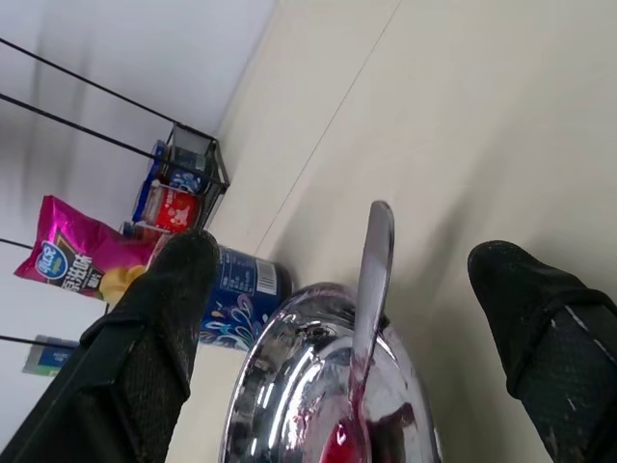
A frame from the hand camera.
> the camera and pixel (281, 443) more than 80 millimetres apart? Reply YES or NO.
YES
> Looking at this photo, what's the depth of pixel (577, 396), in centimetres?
6.1
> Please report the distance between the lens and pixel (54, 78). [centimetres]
54.7
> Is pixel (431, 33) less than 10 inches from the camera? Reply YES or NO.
YES
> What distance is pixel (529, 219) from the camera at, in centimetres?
11.9
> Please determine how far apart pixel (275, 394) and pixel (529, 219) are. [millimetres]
143
